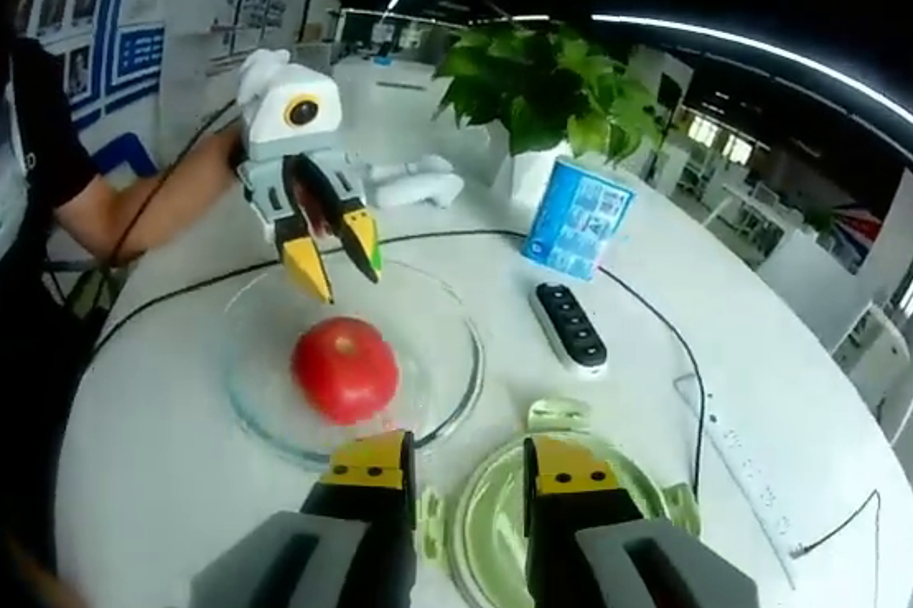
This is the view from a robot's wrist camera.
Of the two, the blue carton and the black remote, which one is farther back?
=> blue carton
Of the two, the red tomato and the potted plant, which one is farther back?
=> potted plant
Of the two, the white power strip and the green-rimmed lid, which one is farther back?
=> white power strip
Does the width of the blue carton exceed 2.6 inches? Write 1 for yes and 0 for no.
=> 1
